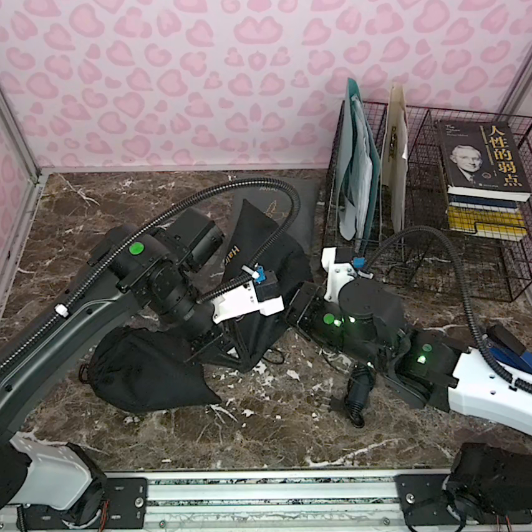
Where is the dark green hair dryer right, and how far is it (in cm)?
(361, 378), 84.8 cm
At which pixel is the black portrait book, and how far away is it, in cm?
(481, 157), 94.1 cm
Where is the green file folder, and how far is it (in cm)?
(361, 202), 92.0 cm
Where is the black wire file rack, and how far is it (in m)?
(447, 184), 0.893 m
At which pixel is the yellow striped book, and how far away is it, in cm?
(498, 217), 97.5 cm
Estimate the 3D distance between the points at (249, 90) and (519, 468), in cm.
85.6
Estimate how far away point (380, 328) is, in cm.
55.4
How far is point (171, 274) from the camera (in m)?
0.507
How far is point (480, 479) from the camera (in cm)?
63.3
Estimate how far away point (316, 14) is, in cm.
96.3
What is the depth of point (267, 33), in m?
0.994
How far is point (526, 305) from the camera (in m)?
0.978
